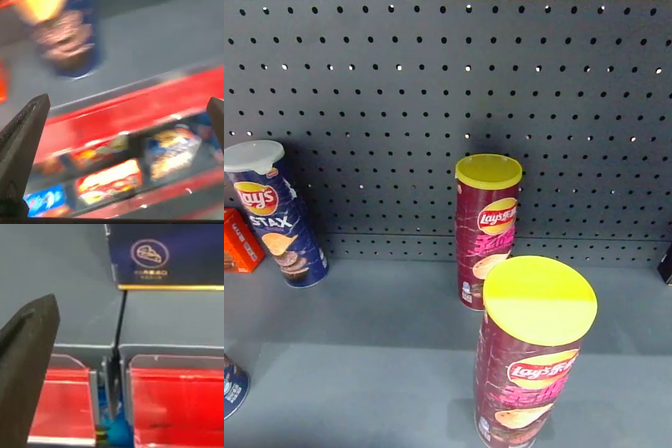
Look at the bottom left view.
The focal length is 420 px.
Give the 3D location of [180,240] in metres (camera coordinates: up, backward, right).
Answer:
(0.042, -0.180, 0.030)

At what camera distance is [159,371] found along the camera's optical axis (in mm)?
181

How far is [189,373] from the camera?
7.05 inches

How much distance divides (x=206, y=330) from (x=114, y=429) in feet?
0.218

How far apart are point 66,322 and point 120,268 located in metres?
0.036

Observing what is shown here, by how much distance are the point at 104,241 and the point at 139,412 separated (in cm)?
9.7

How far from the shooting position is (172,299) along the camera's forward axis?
202 mm

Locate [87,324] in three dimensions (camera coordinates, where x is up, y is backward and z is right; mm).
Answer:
(6, -203, -11)

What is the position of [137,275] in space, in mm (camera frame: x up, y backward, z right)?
(29, -201, 13)

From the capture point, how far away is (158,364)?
18.3 cm

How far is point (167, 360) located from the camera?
0.599ft

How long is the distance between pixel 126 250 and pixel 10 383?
0.110 metres

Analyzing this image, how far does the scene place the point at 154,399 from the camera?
0.610 ft

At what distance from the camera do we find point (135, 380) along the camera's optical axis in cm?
18.4

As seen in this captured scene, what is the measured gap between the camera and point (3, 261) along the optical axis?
9.25 inches

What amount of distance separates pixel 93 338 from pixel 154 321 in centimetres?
2.9

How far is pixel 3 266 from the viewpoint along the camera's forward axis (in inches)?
9.18
